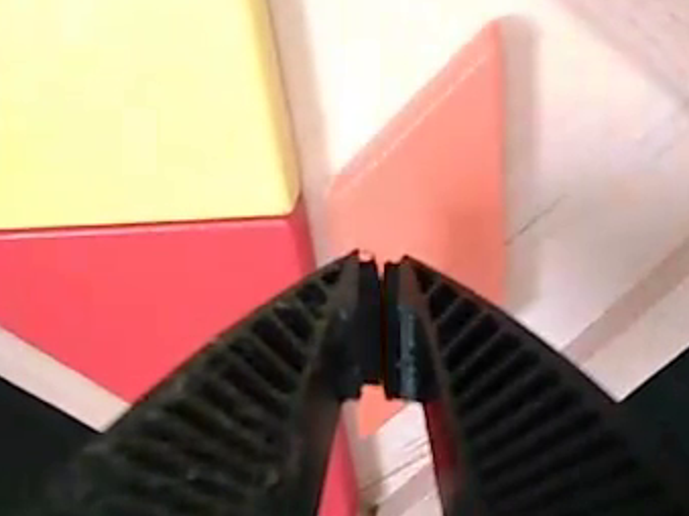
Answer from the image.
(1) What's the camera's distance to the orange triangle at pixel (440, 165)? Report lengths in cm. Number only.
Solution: 13.6
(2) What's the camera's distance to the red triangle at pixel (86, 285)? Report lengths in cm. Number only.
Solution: 15.3
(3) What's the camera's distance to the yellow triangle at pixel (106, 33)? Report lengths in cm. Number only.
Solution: 13.0
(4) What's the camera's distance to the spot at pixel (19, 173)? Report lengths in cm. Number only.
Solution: 14.4
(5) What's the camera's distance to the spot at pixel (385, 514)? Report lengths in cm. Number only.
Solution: 17.7
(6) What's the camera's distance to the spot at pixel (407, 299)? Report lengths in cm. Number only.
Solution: 12.2
